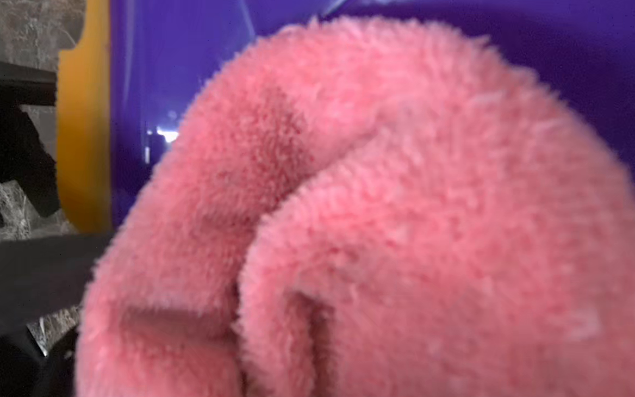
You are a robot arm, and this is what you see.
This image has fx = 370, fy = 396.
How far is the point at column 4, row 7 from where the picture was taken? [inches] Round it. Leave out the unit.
9
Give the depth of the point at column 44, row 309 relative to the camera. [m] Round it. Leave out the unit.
0.06
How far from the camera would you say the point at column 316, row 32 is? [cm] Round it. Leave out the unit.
6
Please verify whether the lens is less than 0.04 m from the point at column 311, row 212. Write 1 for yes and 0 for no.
0
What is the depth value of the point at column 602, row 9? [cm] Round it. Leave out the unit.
6
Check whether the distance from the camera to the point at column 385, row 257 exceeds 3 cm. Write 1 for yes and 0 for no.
1
